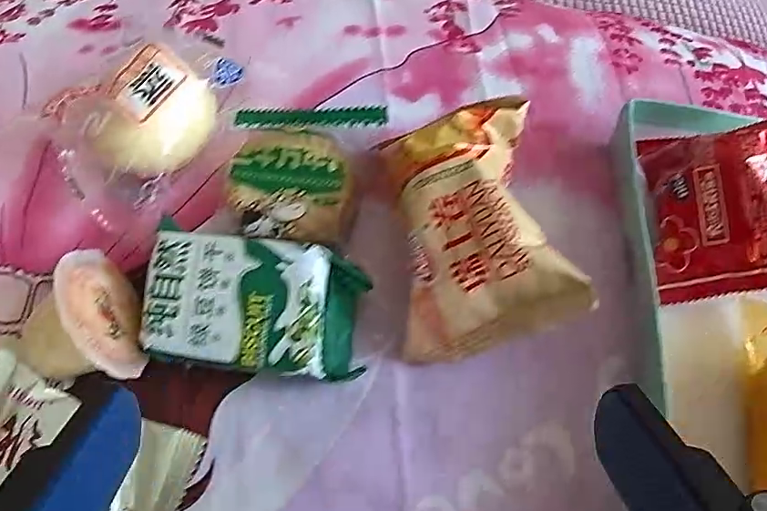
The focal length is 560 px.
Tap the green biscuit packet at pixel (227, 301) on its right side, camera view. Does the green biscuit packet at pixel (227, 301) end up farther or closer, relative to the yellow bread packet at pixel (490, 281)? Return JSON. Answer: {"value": "farther"}
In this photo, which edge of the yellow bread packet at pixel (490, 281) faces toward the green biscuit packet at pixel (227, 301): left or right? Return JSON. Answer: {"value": "left"}
